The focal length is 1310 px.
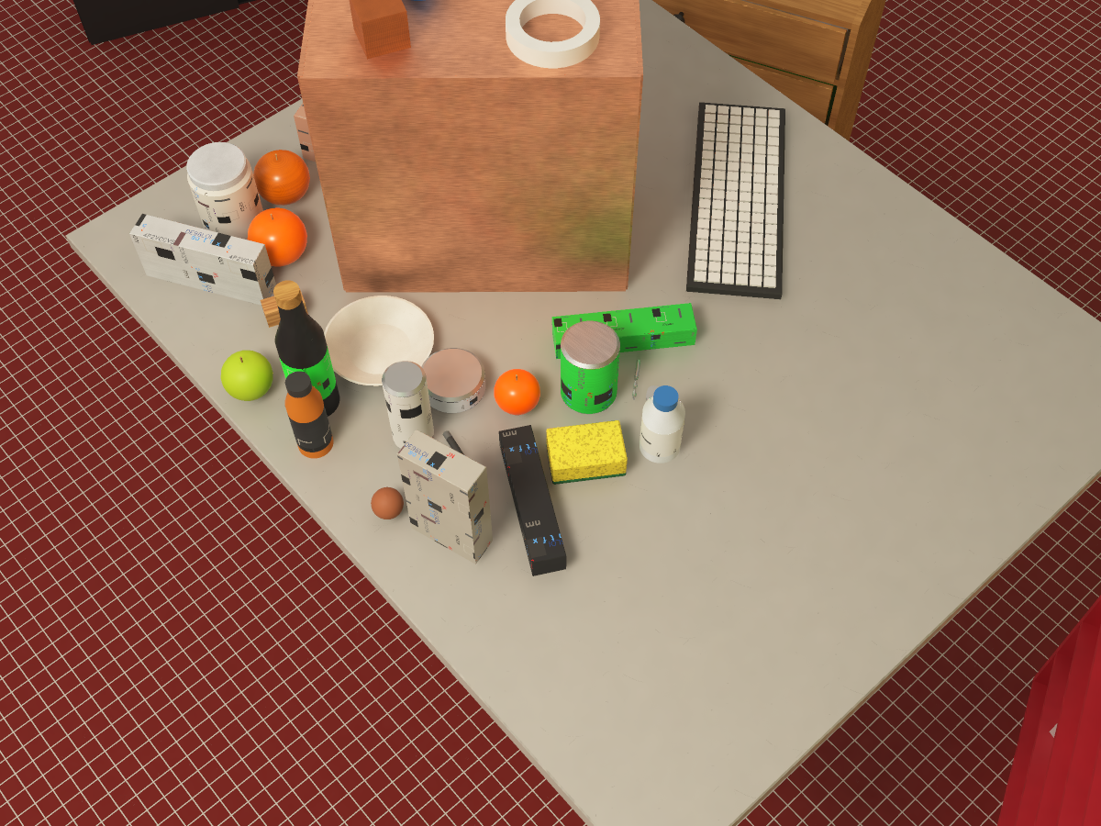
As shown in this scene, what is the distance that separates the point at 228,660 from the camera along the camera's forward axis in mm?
2462

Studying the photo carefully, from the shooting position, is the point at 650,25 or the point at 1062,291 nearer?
the point at 650,25

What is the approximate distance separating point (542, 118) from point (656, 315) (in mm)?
332

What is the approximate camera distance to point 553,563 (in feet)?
5.121

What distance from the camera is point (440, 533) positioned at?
1572mm

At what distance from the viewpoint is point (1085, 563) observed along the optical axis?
256.6cm

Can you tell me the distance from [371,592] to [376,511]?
978 millimetres

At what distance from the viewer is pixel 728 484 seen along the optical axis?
5.396 feet

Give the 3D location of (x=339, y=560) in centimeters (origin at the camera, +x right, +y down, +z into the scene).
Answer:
(-41.4, 28.9, 257.5)

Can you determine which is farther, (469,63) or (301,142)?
(301,142)

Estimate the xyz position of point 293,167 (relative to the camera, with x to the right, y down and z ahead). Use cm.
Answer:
(-36.2, -34.5, 184.9)

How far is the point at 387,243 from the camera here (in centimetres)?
172.6

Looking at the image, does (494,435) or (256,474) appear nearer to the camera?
(494,435)

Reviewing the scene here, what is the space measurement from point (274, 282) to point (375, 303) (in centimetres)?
15.0

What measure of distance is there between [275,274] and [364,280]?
0.136m

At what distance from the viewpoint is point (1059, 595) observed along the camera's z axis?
2529 millimetres

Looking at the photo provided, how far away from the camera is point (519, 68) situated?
1.493 meters

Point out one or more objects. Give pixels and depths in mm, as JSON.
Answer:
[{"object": "ball", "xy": [387, 503], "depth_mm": 1589}, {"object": "block", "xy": [380, 26], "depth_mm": 1471}]
